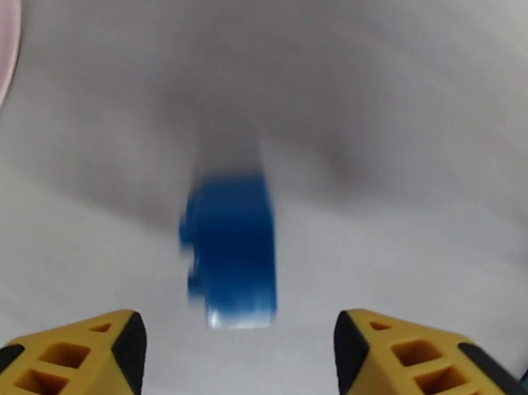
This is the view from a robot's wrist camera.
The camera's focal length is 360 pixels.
Prompt: Where is the blue lego left-right relative to the gripper fingers, and how far? (in centimetres)
Response: It comes to 0.1 centimeters to the left.

Prompt: What's the z-distance of the blue lego from the camera? (in centimetres)
Response: The depth is 8.4 centimeters.

Prompt: Vertically, in the tool's frame, how far is it from the tool tip's line to the blue lego? (in centimetres)
Response: It's 2.6 centimeters up.

